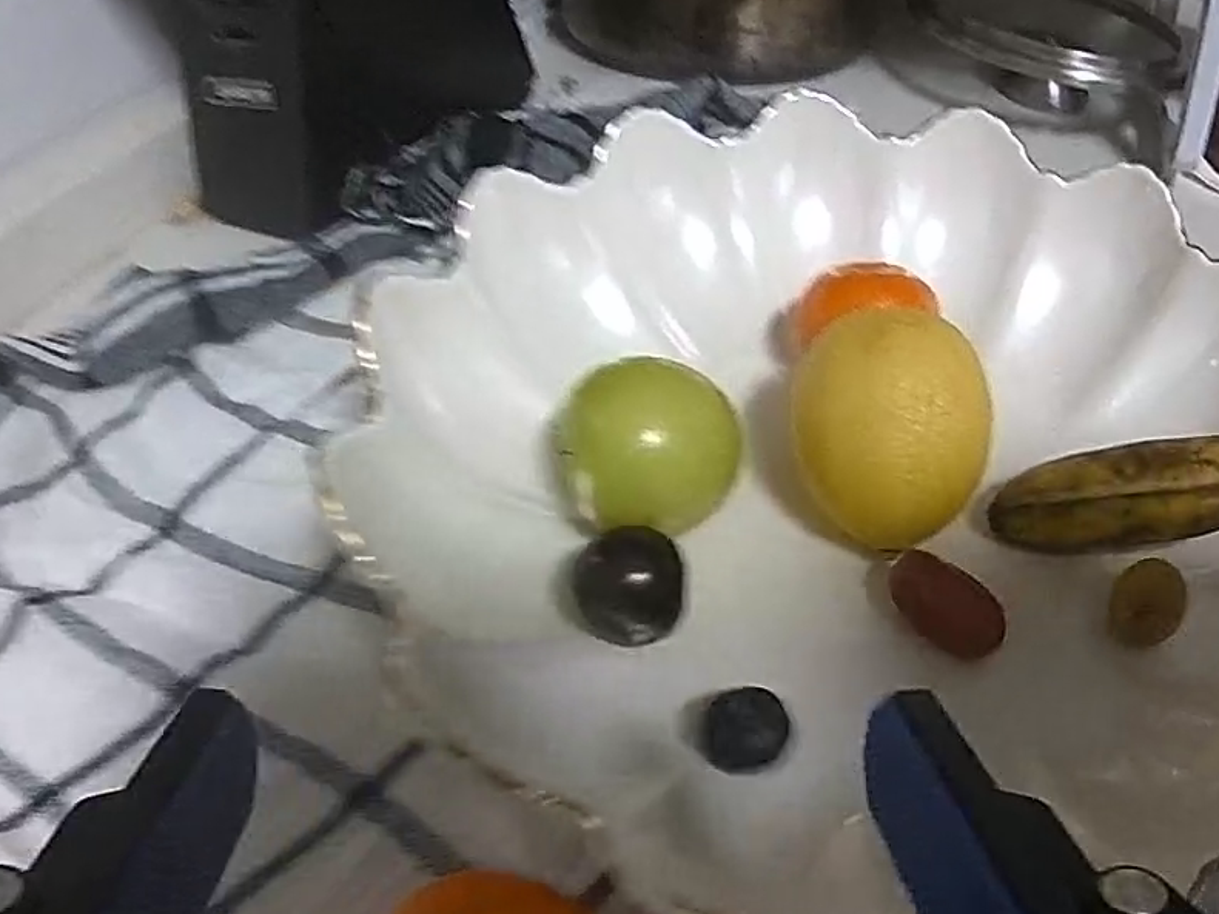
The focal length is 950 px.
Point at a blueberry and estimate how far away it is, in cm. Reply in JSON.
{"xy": [626, 575], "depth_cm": 21.8}
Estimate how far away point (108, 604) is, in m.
0.261
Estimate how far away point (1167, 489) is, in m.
0.215
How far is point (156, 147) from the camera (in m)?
0.409
